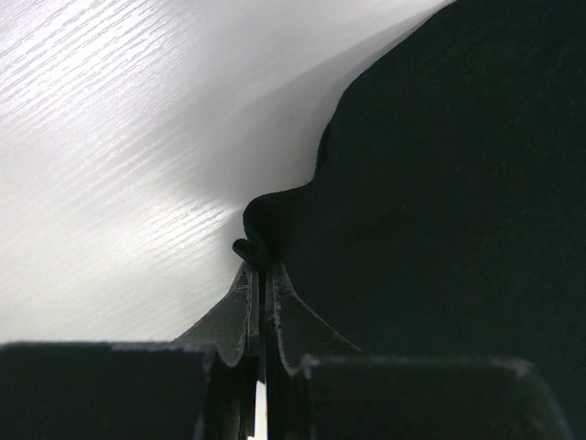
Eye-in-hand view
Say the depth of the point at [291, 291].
about 4.4 in
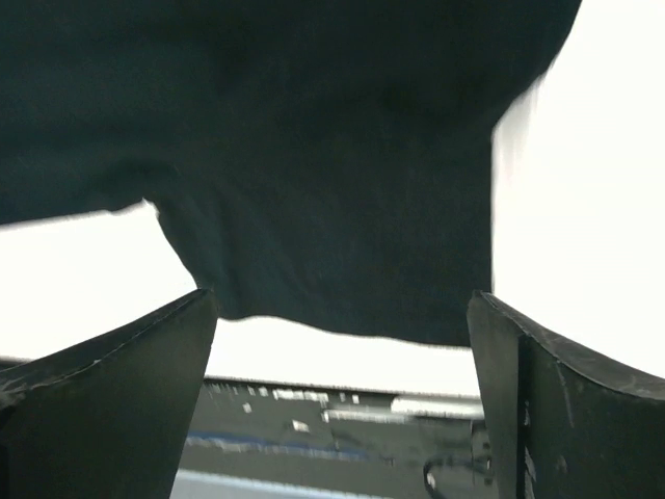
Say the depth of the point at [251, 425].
about 13.9 in
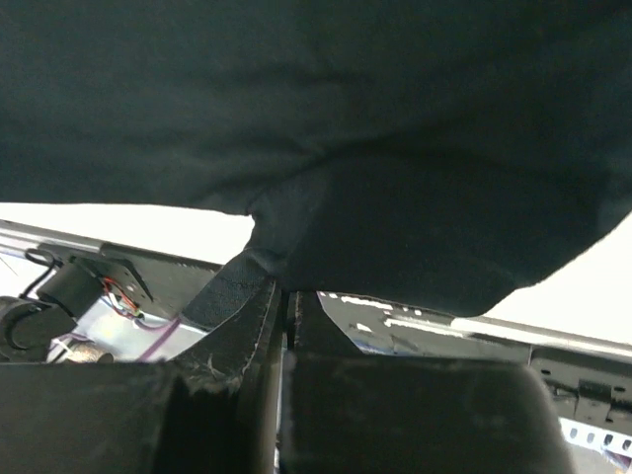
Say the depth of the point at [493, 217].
about 8.4 in
